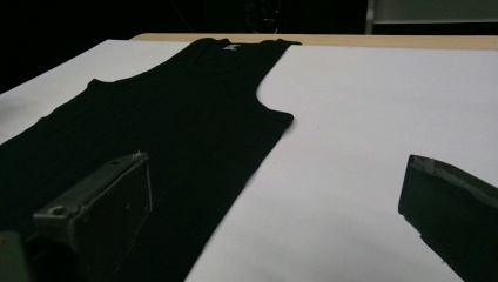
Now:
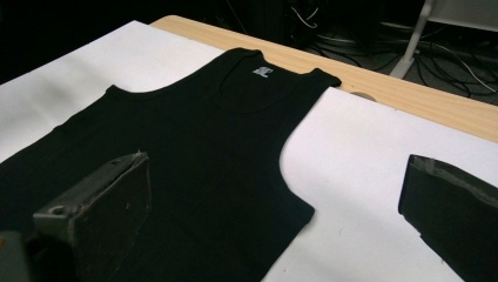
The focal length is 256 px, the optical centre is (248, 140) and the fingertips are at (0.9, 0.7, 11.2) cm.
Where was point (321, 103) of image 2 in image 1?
[286, 55]
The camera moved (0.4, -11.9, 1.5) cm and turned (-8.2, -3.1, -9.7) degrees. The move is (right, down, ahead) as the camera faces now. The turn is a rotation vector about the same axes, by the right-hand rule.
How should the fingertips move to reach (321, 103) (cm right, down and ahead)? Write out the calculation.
In image 1: (286, 55)
Lens distortion: small
Corrected for the turn = (286, 55) rotated by (8.2, 3.1, 9.7) degrees = (321, 21)
Parallax in y = 21 - 103 = -82 px
Pixels from centre = 21 - 140 = -119 px
Depth = (focal length * move down - pixels from centre * move ahead) / parallax = (256 * (-11.9) - (-119) * 1.5) / (-82) = (-3046.4 - (-178.5)) / (-82) = -2867.9 / (-82) = 35.0 cm
Right of the camera = (x - centre x) * depth / focal length = (321 - 248) * 35.0 / 256 = 10.0 cm
Down from the camera = (y - centre y) * depth / focal length = (103 - 140) * 35.0 / 256 = -5.1 cm
From the fingertips = (right, down, depth) - fingertips = (10.0, -5.1, 35.0) - (0.9, 0.7, 11.2) = (9.1, -5.8, 23.8) cm
Between the fingers? no
